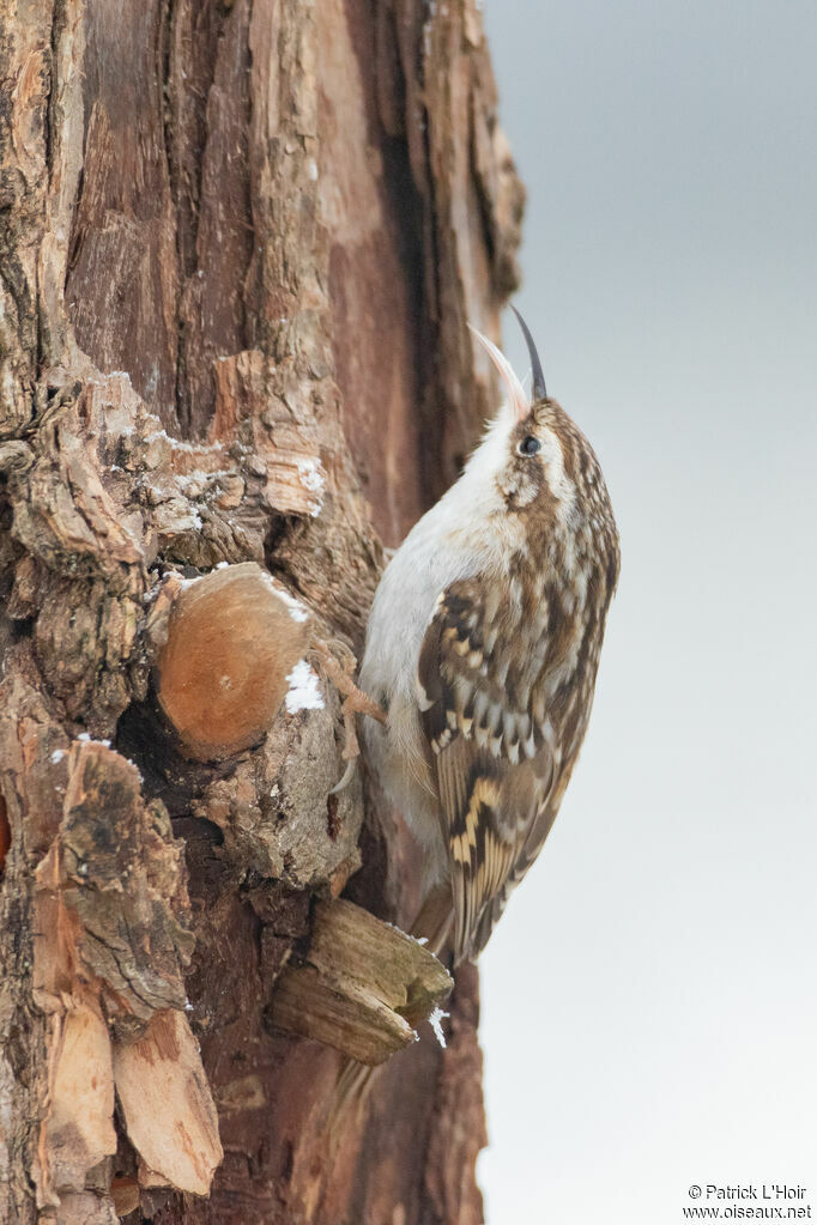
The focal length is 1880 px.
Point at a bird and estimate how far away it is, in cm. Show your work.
Pixel: (491, 658)
Opposite edges: (452, 966), (526, 325)
Size in pixels = sqrt((526 - 452)^2 + (966 - 325)^2) = 645 px
Physical size ≈ 9.9 cm
Depth = focal length * physical size / size in pixels = 1880 * 9.9 / 645 = 28.9 cm
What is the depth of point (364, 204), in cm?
30.5
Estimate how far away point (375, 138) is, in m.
0.308
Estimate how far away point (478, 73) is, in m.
0.312
